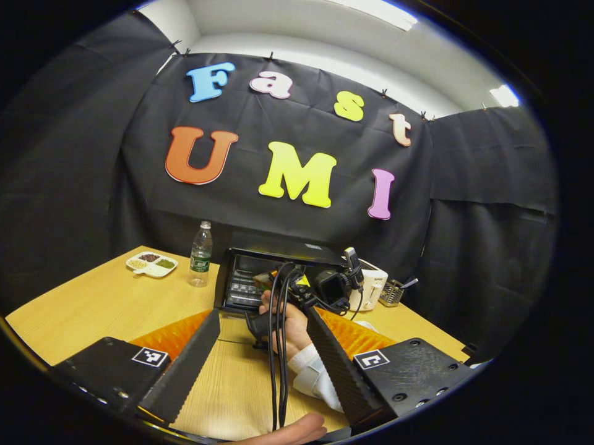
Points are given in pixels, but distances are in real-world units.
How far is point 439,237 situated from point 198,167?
130.7 cm

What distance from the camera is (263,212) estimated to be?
0.829m

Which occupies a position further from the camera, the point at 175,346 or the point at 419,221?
the point at 419,221

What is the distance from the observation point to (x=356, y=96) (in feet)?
3.061

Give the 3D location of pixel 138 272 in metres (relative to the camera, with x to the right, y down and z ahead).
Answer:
(-0.449, 0.166, 0.417)

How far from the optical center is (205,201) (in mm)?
755

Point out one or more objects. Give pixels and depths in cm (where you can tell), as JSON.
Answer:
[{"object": "water bottle", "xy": [200, 254]}, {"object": "white sectioned plate", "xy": [151, 262], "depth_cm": 50.3}, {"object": "wooden table", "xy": [111, 303], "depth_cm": 24.9}, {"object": "black electric oven", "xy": [271, 253], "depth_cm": 41.5}, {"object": "white appliance", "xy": [370, 287], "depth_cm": 53.5}]

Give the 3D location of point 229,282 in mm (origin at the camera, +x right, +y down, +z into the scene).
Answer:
(-146, 153, 401)

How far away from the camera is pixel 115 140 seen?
505 mm

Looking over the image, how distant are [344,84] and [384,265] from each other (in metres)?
1.232

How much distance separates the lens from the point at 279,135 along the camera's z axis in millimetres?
844

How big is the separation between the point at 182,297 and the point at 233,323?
159 millimetres

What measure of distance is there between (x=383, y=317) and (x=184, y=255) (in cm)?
82.3

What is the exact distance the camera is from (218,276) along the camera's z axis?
38.8cm

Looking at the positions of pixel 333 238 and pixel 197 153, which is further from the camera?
pixel 333 238

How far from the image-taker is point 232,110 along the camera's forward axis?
0.757 m

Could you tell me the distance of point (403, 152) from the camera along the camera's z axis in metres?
0.965

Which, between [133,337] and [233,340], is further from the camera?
[233,340]
